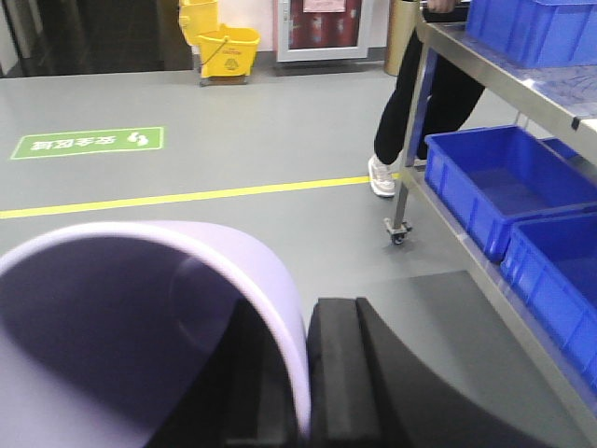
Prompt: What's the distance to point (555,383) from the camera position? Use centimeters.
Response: approximately 101.0 cm

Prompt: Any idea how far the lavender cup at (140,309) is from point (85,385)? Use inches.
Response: approximately 1.4 in

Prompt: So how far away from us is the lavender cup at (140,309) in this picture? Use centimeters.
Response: approximately 16.9 cm

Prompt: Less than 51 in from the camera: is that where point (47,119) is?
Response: no

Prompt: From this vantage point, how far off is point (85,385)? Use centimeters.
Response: approximately 13.7 cm

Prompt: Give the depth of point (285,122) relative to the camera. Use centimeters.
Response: approximately 283.2 cm

